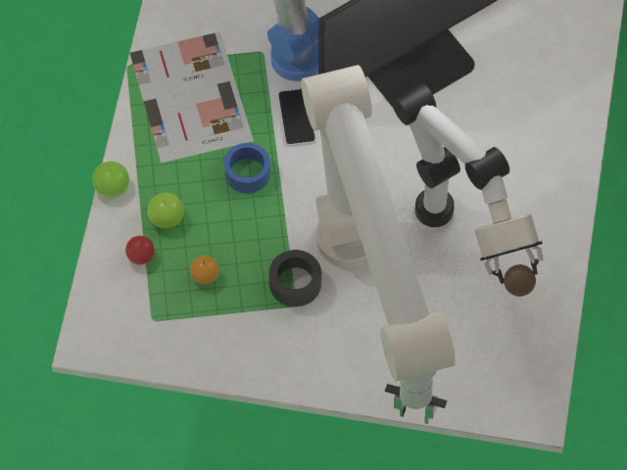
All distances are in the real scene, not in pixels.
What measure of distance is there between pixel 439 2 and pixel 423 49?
0.595 feet

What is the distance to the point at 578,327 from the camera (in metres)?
5.165

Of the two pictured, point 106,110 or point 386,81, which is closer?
point 386,81

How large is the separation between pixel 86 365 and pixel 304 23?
2.917ft

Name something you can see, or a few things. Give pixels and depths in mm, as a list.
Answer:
- monitor (398,42): 5324 mm
- phone (295,118): 5398 mm

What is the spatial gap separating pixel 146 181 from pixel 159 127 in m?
0.139

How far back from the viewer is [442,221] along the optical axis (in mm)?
5258

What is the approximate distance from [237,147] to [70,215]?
1.150m

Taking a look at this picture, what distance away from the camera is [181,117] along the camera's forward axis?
17.741 feet

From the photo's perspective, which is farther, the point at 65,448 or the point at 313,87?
the point at 65,448

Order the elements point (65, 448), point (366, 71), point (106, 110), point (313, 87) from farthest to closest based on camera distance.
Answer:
point (106, 110) > point (65, 448) > point (366, 71) > point (313, 87)

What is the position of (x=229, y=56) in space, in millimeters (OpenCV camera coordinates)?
(-188, -402, 5483)

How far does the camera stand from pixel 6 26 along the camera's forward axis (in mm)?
6633

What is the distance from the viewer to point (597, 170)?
5346 millimetres

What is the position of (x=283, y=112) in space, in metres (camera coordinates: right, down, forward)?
(-0.066, -0.272, 5.406)

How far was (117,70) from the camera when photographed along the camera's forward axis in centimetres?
656.7

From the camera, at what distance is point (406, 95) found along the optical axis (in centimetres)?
503.7

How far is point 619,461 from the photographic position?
603.1cm
